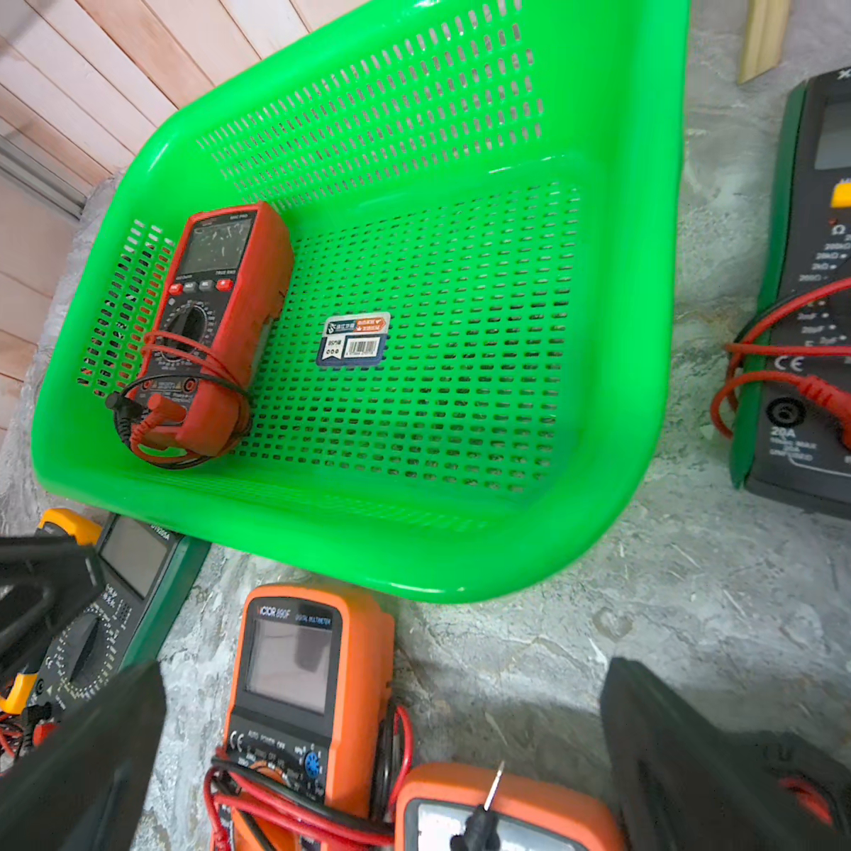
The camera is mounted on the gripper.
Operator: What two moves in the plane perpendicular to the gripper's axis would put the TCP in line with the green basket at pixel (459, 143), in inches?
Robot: To line the gripper up with the green basket at pixel (459, 143) in its own frame, it should move 1.6 inches to the right and 3.9 inches up.
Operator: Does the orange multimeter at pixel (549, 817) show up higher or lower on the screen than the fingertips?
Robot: The orange multimeter at pixel (549, 817) is lower in the camera image.
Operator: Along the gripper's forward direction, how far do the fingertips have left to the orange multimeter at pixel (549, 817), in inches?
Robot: The orange multimeter at pixel (549, 817) is 0.9 inches ahead.
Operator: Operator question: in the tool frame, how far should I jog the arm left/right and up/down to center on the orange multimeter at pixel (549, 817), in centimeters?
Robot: To center the orange multimeter at pixel (549, 817) on the tool axis, the gripper moves 5.3 centimeters to the right and 9.1 centimeters down.
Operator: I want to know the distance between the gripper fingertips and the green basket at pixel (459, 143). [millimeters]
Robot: 289 millimeters away.
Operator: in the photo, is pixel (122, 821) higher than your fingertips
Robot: No.
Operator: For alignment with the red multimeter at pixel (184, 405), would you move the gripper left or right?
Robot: Left, no doubt.
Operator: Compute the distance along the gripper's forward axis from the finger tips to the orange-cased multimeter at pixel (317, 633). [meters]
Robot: The orange-cased multimeter at pixel (317, 633): 0.091 meters.
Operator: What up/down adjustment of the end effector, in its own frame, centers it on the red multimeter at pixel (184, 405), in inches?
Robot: The up/down move of the end effector in its own frame that lines it up with the red multimeter at pixel (184, 405) is 1.6 inches down.
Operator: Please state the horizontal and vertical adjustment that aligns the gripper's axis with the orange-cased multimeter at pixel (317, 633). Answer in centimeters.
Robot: To line the gripper up with the orange-cased multimeter at pixel (317, 633) in its own frame, it should move 3.3 centimeters to the left and 9.1 centimeters down.
